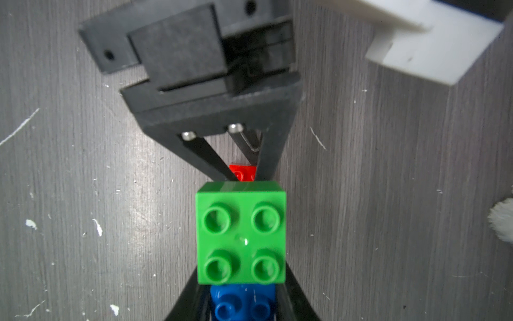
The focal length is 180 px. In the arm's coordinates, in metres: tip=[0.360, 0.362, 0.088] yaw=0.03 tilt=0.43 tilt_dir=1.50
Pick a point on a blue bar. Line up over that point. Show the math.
Blue bar: at (242, 302)
Going straight down, the gripper lands at: (249, 264)
Error right in the image: about -0.003 m
Error up in the image: about -0.007 m
Image right, in the arm's axes = (cos(yaw), sin(yaw)) = (cos(0.03), sin(0.03)) = (1.000, 0.030)
Image up, in the arm's axes = (-sin(yaw), cos(yaw)) = (-0.030, 1.000)
Move = error right * image right + error up * image up = -0.003 * (1.000, 0.030) + (-0.007) * (-0.030, 1.000) = (-0.003, -0.007) m
New position = tip + move = (0.360, 0.362) + (-0.003, -0.007) = (0.357, 0.355) m
Distance to move = sqrt((-0.003)^2 + (-0.007)^2) = 0.008 m
Lined up to begin with (within 0.02 m)? 0.008 < 0.02, so yes
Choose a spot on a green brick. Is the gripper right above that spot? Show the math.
Green brick: at (240, 232)
Going straight down, the gripper lands at: (249, 264)
Error right in the image: about -0.004 m
Error up in the image: about 0.027 m
Image right, in the arm's axes = (cos(yaw), sin(yaw)) = (cos(0.03), sin(0.03)) = (1.000, 0.030)
Image up, in the arm's axes = (-sin(yaw), cos(yaw)) = (-0.030, 1.000)
Move = error right * image right + error up * image up = -0.004 * (1.000, 0.030) + 0.027 * (-0.030, 1.000) = (-0.005, 0.027) m
New position = tip + move = (0.360, 0.362) + (-0.005, 0.027) = (0.355, 0.389) m
Distance to move = sqrt((-0.005)^2 + 0.027^2) = 0.027 m
Lined up (within 0.02 m)? 0.027 >= 0.02, so no
